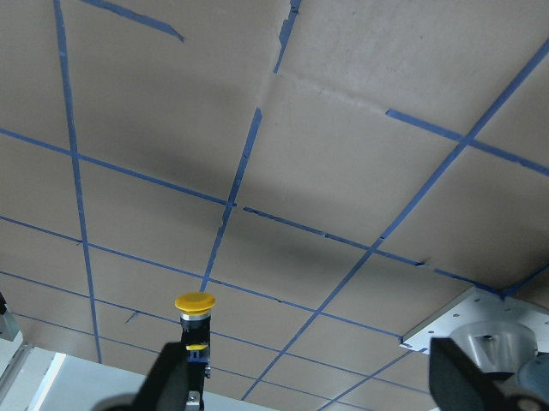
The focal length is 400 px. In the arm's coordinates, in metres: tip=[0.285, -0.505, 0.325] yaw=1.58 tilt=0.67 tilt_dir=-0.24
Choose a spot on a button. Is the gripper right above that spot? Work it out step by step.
Button: pixel (196, 302)
Where the gripper would land: (349, 33)
Gap right in the image ≈ -0.147 m
Gap up in the image ≈ -0.263 m
Image right, in the arm's axes = (cos(yaw), sin(yaw)) = (cos(1.58), sin(1.58)) = (-0.009, 1.000)
Image up, in the arm's axes = (-sin(yaw), cos(yaw)) = (-1.000, -0.009)
Move = gap right * image right + gap up * image up = -0.147 * (-0.009, 1.000) + (-0.263) * (-1.000, -0.009) = (0.264, -0.145) m
Goal = tip + move = (0.285, -0.505) + (0.264, -0.145) = (0.549, -0.650) m
Length of the move = sqrt(0.264^2 + (-0.145)^2) = 0.301 m
Lined up (within 0.02 m)? 0.301 >= 0.02, so no
